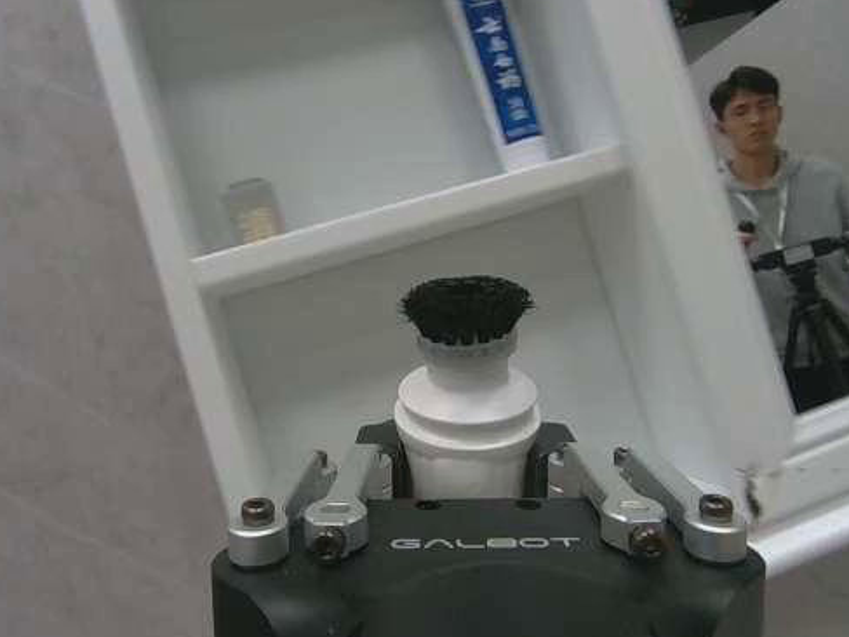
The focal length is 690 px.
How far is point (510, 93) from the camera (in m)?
0.420
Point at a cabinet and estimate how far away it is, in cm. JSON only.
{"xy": [373, 221], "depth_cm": 35.4}
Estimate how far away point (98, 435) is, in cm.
41.9
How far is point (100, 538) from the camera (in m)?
0.417
